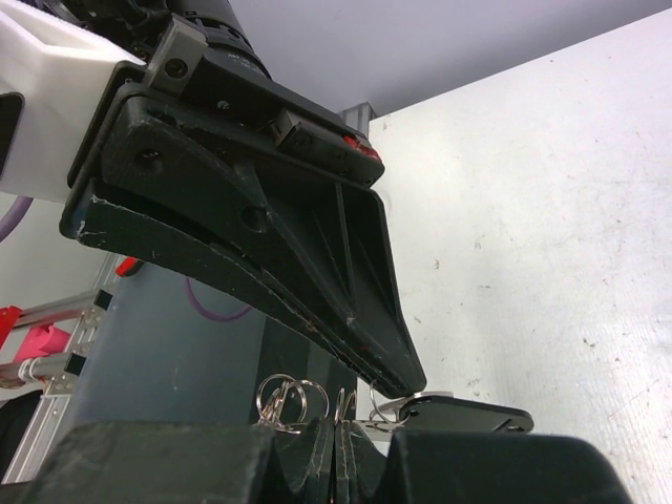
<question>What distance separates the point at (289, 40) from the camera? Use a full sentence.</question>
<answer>The point at (289, 40) has a depth from the camera of 62.0 centimetres.</answer>
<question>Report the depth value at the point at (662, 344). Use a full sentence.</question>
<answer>From where the picture was taken, the point at (662, 344) is about 31.1 centimetres away.</answer>
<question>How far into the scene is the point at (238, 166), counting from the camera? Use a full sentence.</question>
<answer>The depth at the point at (238, 166) is 11.8 centimetres.</answer>
